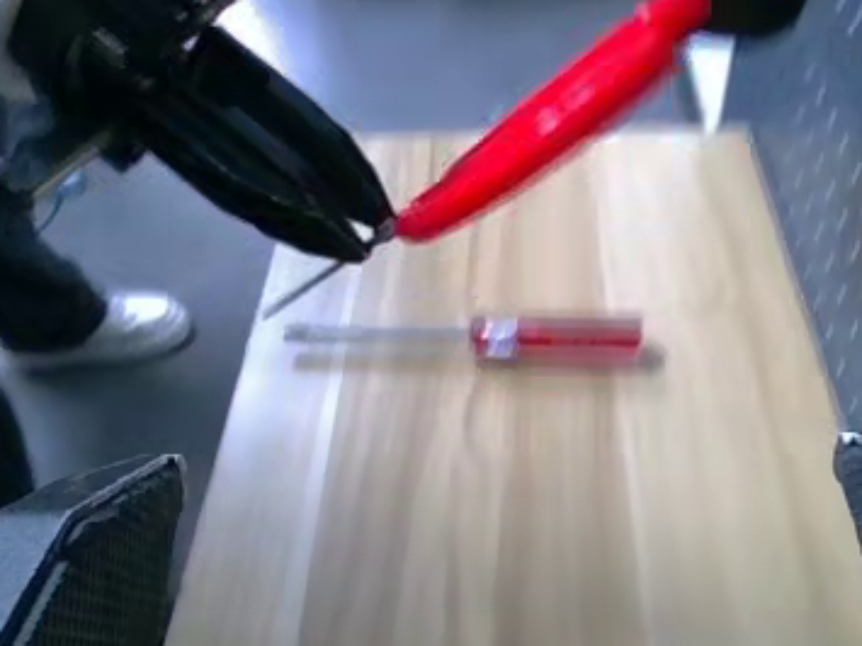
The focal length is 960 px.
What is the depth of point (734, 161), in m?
0.590
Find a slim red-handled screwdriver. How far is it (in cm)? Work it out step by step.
Location: (571, 341)
Opposite edges: (287, 341), (647, 341)
Apparent size = 647 - 287 = 360 px
Real size: about 18.3 cm
Distance from the camera = focal length * real size / apparent size = 960 * 18.3 / 360 = 48.8 cm
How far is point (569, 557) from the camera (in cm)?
39.6
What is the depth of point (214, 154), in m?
0.269
